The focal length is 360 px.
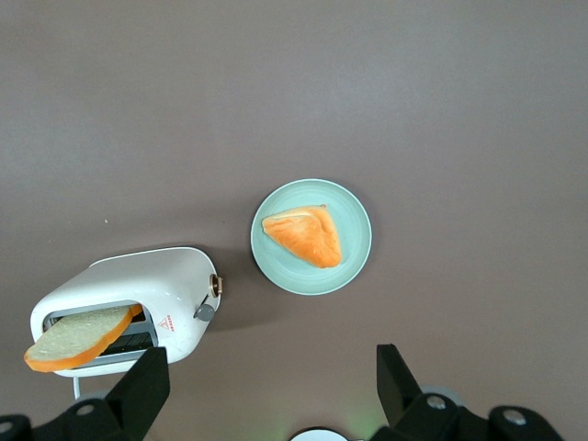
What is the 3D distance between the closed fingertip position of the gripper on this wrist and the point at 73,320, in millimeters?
440

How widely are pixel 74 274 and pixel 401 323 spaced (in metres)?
0.596

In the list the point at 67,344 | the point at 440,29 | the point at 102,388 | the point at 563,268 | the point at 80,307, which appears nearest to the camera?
the point at 67,344

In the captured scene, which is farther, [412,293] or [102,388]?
[102,388]

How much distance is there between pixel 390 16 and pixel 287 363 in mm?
617

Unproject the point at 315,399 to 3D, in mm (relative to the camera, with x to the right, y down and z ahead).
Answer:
(34, 343, 679)

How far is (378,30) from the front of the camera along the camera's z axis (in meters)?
0.543

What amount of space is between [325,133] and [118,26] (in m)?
0.363

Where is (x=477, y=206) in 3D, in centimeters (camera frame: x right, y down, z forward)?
(30.5, -2.6, 59.9)

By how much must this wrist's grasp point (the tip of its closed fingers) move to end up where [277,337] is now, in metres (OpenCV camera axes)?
(-0.029, 0.161, 0.497)

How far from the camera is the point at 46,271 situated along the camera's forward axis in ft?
2.055

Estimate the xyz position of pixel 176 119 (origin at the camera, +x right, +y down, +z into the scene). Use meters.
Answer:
(-0.196, -0.165, 0.572)

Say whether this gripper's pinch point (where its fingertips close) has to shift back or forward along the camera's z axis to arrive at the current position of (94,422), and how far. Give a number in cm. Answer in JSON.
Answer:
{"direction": "back", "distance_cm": 6.6}

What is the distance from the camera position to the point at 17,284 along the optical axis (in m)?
0.632

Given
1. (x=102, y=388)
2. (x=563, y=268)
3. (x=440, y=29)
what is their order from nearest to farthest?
(x=440, y=29), (x=563, y=268), (x=102, y=388)

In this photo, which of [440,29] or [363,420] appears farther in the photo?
[363,420]

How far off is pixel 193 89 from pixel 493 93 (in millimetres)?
480

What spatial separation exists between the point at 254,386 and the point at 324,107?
1.726ft

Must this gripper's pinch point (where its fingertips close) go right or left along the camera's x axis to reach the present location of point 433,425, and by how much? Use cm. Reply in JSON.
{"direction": "right", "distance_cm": 4.3}

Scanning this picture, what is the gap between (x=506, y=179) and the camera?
1.934ft

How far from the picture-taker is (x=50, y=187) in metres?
0.595

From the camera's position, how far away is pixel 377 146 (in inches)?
22.79

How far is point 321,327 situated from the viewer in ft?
2.124

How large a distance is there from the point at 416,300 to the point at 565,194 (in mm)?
309

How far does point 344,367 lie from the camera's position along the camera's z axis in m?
0.664

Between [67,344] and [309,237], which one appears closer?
[67,344]

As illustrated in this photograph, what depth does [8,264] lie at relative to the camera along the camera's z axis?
0.624m
